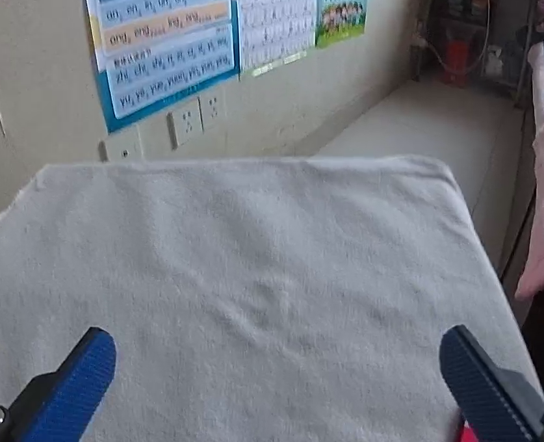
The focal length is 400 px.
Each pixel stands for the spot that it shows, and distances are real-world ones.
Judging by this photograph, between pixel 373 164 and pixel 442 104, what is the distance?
5.374 ft

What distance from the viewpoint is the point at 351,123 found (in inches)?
63.69

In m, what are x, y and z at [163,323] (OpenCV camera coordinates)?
(-0.085, 0.080, 0.297)

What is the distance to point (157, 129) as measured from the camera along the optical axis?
0.793 metres

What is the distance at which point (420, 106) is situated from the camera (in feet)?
5.884

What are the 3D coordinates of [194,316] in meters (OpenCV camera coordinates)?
(-0.061, 0.075, 0.304)

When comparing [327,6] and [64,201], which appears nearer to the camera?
[64,201]

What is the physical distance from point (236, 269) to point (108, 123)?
1.615ft

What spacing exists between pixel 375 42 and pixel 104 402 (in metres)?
1.701

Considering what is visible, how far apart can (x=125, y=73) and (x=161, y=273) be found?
0.493 m

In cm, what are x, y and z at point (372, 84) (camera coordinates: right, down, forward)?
(44.7, -61.3, 168.1)

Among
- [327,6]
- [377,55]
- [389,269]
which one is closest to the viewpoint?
[389,269]

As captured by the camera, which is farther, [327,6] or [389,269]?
[327,6]

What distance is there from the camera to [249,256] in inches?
14.05

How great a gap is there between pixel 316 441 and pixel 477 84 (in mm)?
2327

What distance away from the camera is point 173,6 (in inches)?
27.35

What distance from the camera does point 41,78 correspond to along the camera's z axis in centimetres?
53.5

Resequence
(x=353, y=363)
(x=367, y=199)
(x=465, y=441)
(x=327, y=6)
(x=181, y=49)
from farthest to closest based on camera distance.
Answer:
(x=327, y=6) → (x=181, y=49) → (x=367, y=199) → (x=353, y=363) → (x=465, y=441)

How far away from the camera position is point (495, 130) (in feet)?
5.274

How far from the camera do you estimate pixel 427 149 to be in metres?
1.464

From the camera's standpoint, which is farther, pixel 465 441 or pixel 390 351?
pixel 390 351

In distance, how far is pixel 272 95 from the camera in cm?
109.4

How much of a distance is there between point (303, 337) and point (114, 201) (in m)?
0.268
